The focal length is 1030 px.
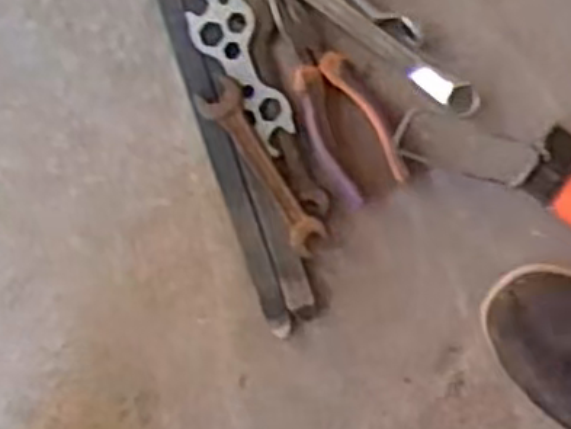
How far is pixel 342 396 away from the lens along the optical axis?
2.383 feet

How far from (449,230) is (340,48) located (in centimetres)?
14.6

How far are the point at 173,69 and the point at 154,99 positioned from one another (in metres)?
0.025

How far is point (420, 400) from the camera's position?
2.390 ft

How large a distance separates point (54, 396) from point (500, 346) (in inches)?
12.39

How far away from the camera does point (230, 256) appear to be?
72.5 centimetres

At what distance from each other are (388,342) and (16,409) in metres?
0.267

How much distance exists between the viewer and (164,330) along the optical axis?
726 mm

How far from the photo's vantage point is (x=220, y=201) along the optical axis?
0.720 meters

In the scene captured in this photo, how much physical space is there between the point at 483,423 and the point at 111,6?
1.272 feet

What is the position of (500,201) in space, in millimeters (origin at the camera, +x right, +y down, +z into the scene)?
(149, -9, 707)

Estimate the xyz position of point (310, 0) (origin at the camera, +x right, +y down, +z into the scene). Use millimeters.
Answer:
(17, -145, 695)

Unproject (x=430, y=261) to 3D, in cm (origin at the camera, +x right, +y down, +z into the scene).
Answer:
(10.1, 3.2, 71.4)

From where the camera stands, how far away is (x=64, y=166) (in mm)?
722

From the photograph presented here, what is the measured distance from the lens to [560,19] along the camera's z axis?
0.701 metres

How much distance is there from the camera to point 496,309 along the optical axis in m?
0.696

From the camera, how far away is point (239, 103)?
0.706m

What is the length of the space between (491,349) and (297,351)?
136mm
